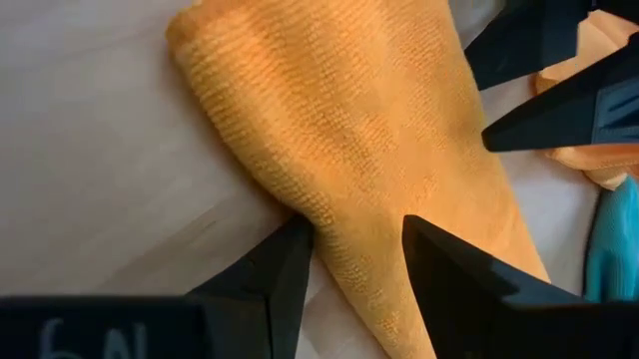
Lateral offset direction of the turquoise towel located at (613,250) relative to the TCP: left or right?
Right.
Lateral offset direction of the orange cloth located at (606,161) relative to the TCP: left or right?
Right.
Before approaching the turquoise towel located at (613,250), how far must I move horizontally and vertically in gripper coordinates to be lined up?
24.3 cm to the right and 9.9 cm down.
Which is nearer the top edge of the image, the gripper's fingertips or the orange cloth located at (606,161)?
The orange cloth located at (606,161).
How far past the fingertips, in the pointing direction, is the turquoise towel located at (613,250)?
Roughly 14.3 cm.
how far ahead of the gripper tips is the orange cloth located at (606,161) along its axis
Roughly 12.5 cm.
